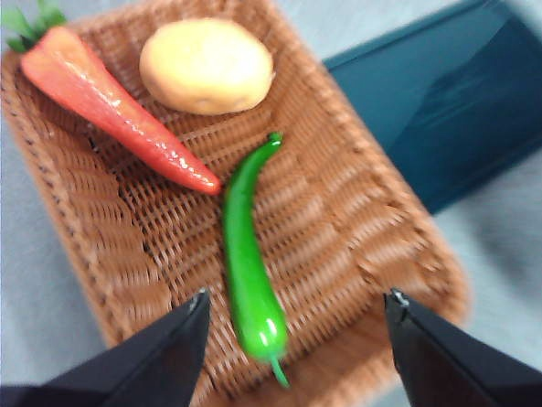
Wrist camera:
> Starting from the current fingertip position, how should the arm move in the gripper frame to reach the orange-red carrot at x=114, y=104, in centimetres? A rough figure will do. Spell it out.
Left: twelve centimetres, up: five centimetres and forward: fifteen centimetres
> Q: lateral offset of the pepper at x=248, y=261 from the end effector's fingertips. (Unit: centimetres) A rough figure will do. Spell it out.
Left: three centimetres
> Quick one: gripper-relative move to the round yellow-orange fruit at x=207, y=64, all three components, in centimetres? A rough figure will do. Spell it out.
Left: six centimetres, up: seven centimetres and forward: eighteen centimetres
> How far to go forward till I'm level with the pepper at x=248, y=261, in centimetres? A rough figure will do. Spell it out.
Twelve centimetres
